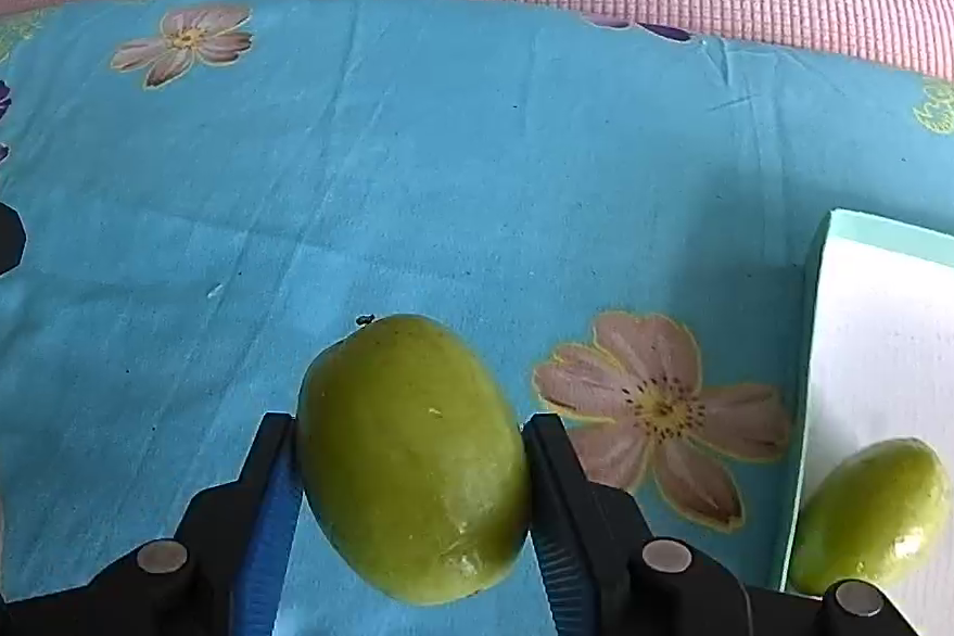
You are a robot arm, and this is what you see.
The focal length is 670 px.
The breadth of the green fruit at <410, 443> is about 1.4 inches.
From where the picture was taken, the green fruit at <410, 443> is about 3.7 inches away.
